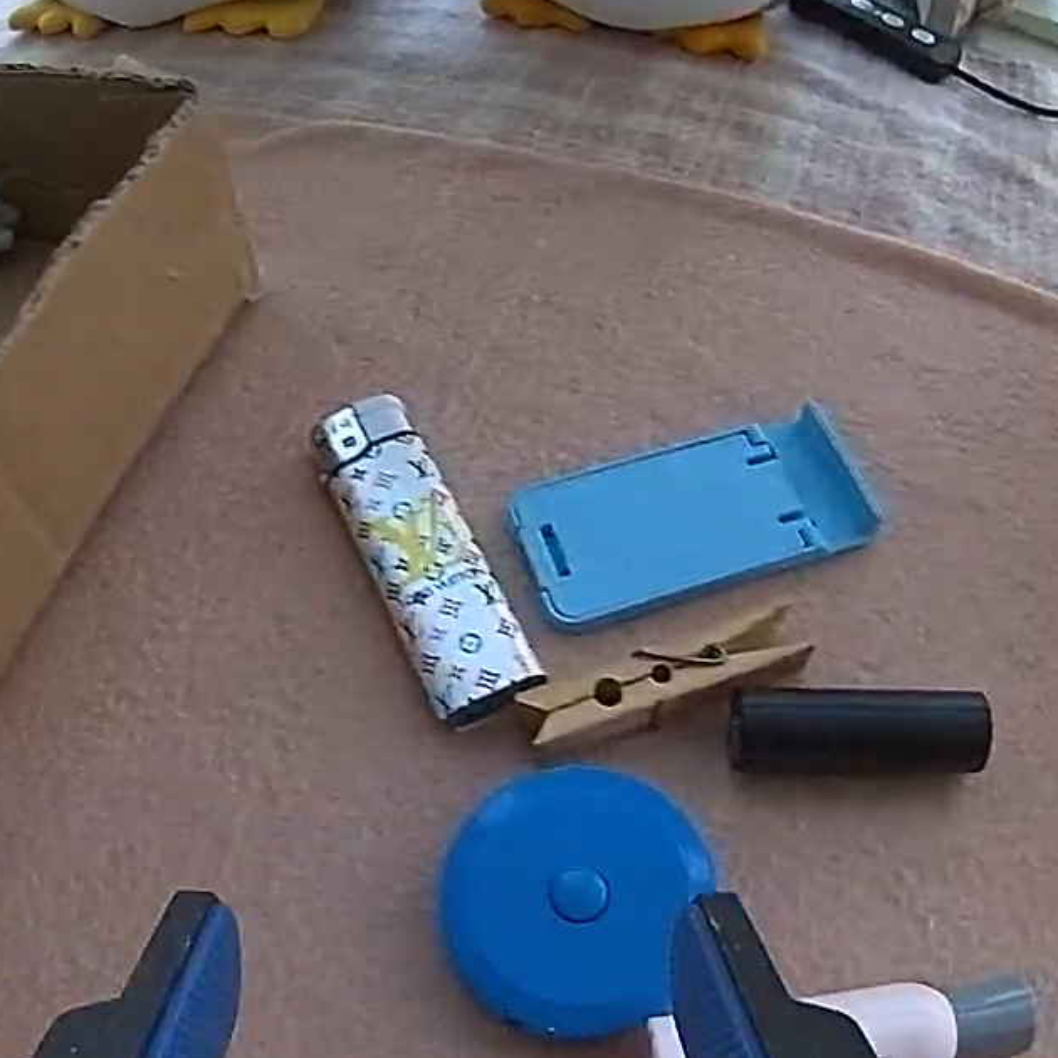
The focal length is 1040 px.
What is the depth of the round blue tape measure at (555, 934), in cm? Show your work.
Actual span: about 4.9 cm
Edges: (520, 1027), (618, 773)
Span in the image = sqrt((618 - 520)^2 + (1027 - 773)^2) = 272 px
Depth = focal length * actual span / span in the image = 1040 * 4.9 / 272 = 18.7 cm
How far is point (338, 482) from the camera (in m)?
0.227
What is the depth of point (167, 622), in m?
0.224
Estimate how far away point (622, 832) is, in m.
0.181
